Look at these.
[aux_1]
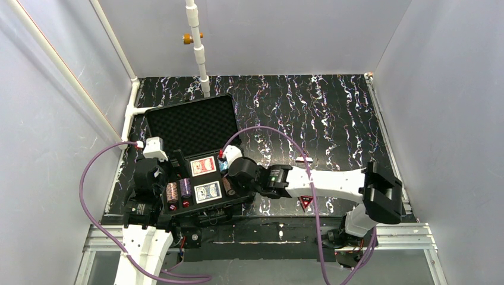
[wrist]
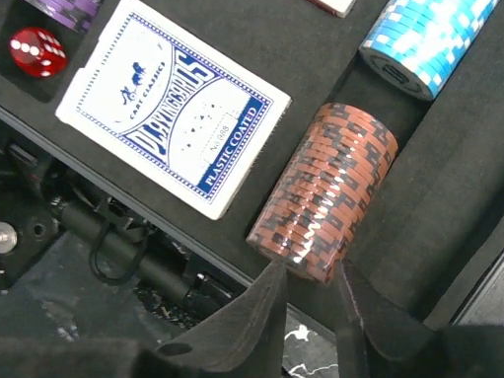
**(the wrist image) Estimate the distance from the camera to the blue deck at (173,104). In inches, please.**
7.6

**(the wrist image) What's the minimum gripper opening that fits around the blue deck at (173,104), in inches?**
3.5

